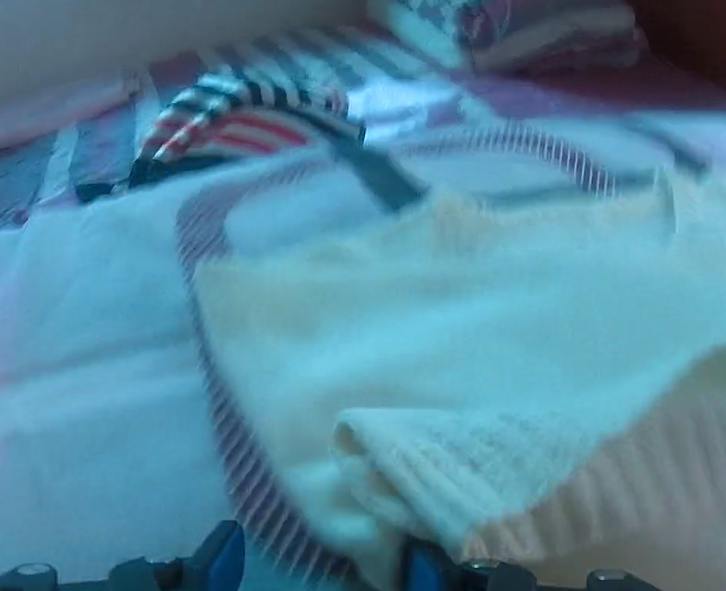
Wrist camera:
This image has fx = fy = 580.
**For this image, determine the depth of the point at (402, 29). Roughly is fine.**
146 cm

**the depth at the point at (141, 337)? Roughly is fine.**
24 cm

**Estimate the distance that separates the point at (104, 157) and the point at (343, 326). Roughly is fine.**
102 cm

